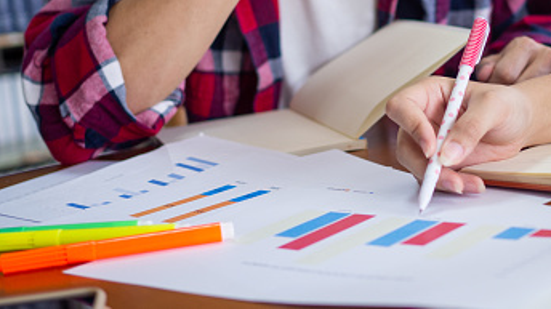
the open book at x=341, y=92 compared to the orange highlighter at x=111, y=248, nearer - the orange highlighter
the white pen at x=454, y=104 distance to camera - 33.2 inches
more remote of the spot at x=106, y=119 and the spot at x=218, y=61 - the spot at x=218, y=61
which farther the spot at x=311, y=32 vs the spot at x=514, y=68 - the spot at x=311, y=32
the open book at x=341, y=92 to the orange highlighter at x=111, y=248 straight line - 13.5 inches
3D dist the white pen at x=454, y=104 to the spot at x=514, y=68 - 8.1 inches
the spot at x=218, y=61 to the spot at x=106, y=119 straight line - 8.4 inches
